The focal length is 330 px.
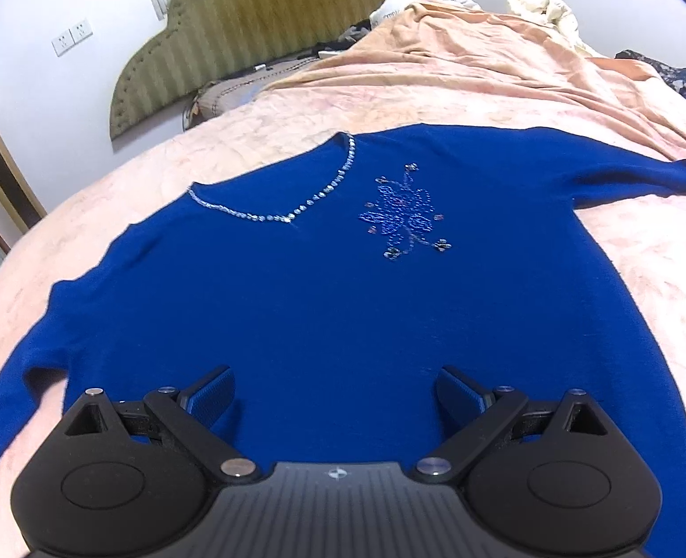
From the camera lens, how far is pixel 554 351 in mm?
151

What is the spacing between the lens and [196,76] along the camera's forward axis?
3.752 feet

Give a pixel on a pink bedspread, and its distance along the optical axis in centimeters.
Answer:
(430,96), 41.9 centimeters

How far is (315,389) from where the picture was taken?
170 mm

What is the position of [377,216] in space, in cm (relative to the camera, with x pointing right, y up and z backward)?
(2.7, 4.8, -25.5)

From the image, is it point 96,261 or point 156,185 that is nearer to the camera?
point 96,261

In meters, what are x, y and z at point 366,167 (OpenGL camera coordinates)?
(0.023, 0.107, -0.307)

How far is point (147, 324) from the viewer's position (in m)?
0.225

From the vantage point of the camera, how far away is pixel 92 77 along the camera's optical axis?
915 mm

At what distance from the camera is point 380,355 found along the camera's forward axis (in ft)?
0.578

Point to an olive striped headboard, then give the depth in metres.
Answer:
(234,42), 1.124 metres

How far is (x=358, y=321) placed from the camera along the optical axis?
7.64 inches

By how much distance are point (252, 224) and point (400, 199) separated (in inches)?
5.05

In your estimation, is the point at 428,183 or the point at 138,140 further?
the point at 138,140

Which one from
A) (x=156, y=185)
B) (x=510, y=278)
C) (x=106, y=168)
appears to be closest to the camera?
(x=510, y=278)

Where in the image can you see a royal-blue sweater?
[323, 305]

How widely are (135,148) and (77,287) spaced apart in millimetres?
1306

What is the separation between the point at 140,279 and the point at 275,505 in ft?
0.928

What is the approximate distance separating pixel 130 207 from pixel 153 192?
0.138ft

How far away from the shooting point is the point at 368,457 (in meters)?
0.140
